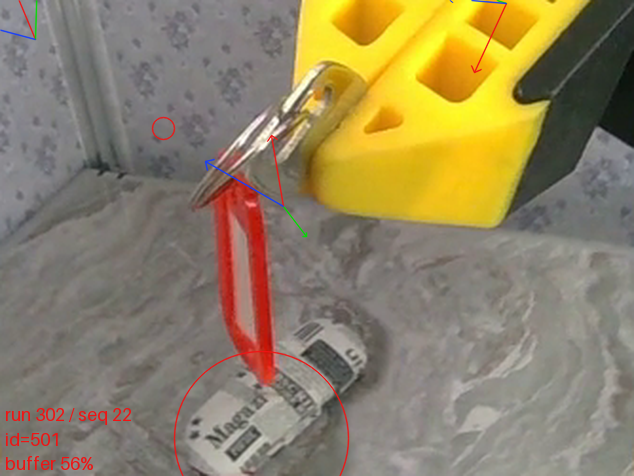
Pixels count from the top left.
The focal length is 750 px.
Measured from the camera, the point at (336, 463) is 55 cm away.
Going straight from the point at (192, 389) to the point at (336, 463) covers 14 cm.
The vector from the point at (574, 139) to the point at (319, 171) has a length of 5 cm.
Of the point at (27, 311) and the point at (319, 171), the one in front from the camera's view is the point at (319, 171).
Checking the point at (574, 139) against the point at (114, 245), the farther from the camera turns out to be the point at (114, 245).
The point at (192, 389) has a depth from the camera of 61 cm.
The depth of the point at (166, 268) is 74 cm.
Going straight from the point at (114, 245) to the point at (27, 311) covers 11 cm.
